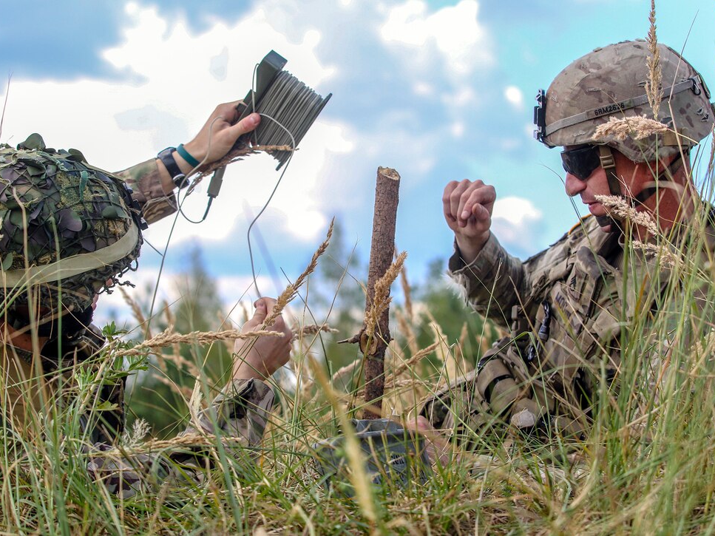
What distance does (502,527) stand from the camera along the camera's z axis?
1.70 meters

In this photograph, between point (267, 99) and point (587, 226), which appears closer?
point (267, 99)

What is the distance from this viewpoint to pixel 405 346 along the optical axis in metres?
3.77

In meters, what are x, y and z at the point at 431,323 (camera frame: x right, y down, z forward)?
(0.35, 0.27, 3.37)

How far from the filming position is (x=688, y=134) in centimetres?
355

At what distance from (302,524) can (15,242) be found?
1604mm

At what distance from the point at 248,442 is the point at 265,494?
586 millimetres

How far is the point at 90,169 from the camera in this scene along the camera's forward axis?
2897mm

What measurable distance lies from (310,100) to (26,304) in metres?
1.70

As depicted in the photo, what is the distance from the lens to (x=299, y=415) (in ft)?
7.98

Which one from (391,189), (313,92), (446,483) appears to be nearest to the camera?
(446,483)

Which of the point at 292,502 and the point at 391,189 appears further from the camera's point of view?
the point at 391,189

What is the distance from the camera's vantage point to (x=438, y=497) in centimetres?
171

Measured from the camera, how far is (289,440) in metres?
2.05

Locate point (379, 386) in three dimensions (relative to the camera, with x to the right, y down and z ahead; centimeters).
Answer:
(9, 47, 277)

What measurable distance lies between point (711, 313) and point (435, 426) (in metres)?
2.05

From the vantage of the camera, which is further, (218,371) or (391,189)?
(218,371)

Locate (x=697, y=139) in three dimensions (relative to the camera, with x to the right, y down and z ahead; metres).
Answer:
(1.79, -0.68, 3.73)

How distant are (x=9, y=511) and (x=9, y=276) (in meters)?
0.98

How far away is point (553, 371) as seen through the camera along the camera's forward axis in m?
1.82

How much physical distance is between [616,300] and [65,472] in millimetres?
2721

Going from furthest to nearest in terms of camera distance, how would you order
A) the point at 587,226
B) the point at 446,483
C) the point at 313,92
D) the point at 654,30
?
the point at 587,226 > the point at 313,92 > the point at 654,30 > the point at 446,483

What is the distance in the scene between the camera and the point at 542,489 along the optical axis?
5.68 ft
